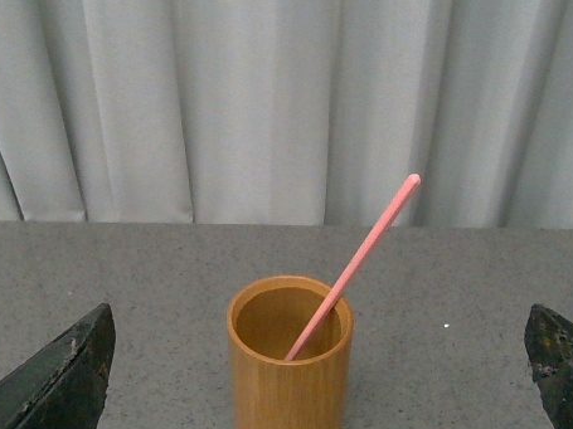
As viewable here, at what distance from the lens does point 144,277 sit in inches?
21.61

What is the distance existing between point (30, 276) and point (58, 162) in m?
0.141

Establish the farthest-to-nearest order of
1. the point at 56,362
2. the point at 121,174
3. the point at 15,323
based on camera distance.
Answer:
the point at 121,174 → the point at 15,323 → the point at 56,362

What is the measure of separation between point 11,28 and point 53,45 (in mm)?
52

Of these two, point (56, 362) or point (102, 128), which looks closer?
point (56, 362)

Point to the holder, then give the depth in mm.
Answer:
(291, 400), 306 mm

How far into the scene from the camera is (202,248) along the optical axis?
596 millimetres

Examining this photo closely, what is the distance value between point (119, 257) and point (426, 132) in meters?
0.398

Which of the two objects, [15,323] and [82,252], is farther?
[82,252]

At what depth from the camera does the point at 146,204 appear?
628 millimetres

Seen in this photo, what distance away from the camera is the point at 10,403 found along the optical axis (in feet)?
0.231

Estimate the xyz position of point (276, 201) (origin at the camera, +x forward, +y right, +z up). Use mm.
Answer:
(626, -13, 16)

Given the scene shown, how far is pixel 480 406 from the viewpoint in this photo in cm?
41.8

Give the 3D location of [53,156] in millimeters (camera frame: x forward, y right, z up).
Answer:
(589, -280, 70)

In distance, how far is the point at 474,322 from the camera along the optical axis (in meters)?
0.501

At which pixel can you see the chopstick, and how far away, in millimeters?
[353, 267], 319 millimeters

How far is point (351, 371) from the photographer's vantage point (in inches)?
17.52

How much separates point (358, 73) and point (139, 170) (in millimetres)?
285

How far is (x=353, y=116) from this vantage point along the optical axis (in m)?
0.614
